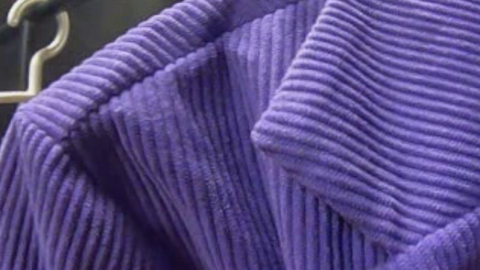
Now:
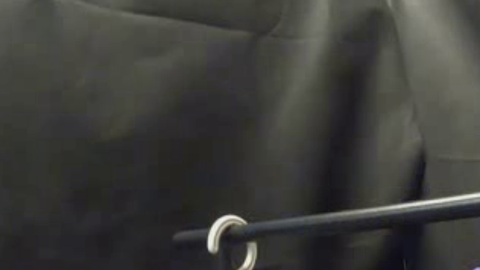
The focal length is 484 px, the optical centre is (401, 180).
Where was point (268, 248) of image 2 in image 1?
hidden
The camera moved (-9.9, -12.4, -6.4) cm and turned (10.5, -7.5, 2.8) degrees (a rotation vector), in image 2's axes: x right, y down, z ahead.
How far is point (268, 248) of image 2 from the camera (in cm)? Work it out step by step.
In image 1: hidden, so can't triangulate
Depth by eye ≈ 60.3 cm
